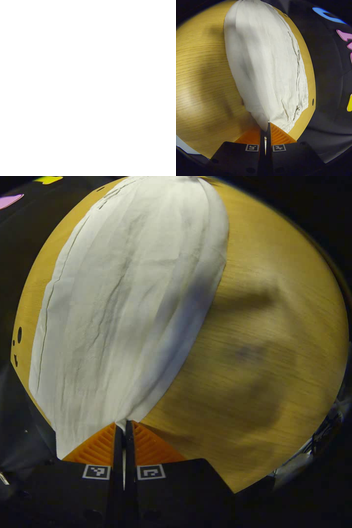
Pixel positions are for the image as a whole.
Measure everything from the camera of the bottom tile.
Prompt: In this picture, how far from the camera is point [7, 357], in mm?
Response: 346 mm

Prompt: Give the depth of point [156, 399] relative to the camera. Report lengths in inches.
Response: 5.2 in

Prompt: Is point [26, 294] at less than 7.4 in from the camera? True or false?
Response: false

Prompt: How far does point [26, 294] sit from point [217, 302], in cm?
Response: 59.4 cm

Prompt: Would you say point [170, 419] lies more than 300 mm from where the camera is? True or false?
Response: false

